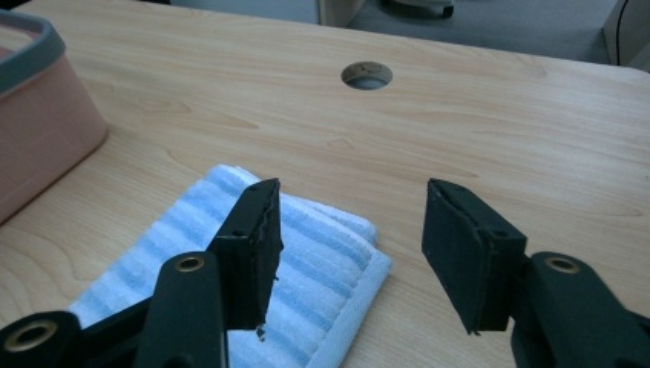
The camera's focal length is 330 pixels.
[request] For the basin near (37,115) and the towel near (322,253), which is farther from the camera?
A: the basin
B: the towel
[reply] A
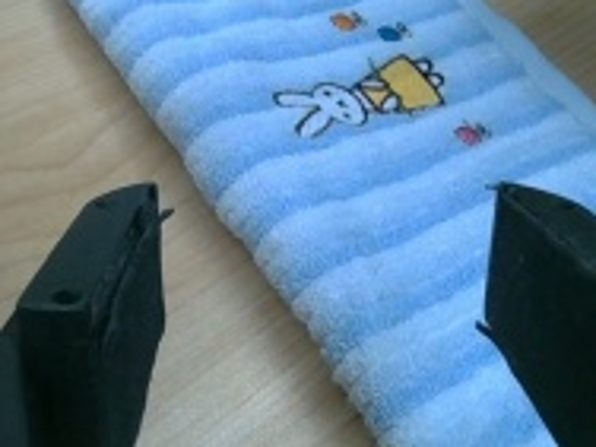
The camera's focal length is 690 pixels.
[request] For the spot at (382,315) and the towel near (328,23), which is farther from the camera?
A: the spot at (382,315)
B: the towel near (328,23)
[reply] B
